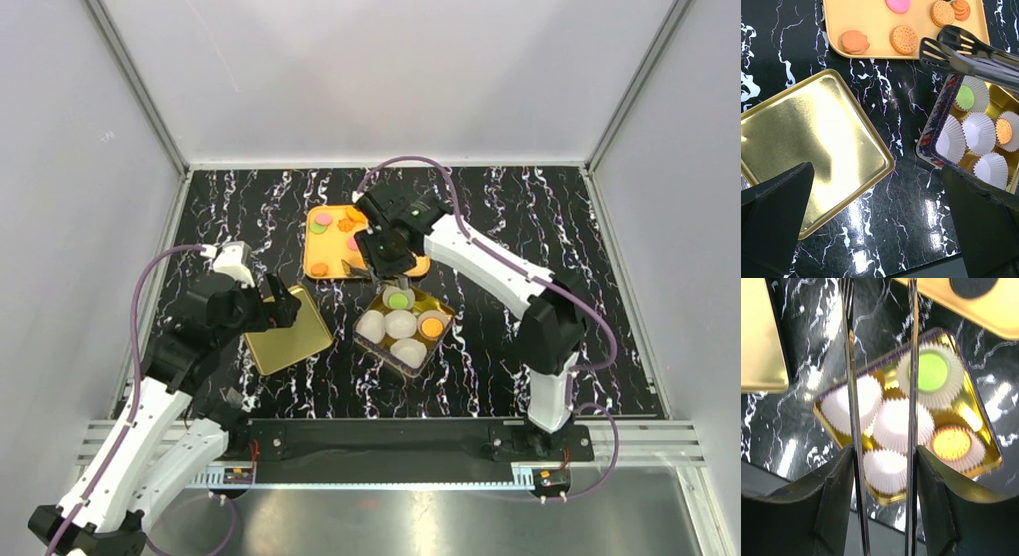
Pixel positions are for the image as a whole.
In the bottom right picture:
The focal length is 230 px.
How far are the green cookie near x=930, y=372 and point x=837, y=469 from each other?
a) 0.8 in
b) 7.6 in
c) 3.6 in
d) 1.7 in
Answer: b
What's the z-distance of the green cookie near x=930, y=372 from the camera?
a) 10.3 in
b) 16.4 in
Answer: a
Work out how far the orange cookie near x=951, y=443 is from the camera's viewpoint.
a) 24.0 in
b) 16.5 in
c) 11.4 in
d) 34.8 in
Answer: c
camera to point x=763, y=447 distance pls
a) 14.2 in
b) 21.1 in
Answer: a
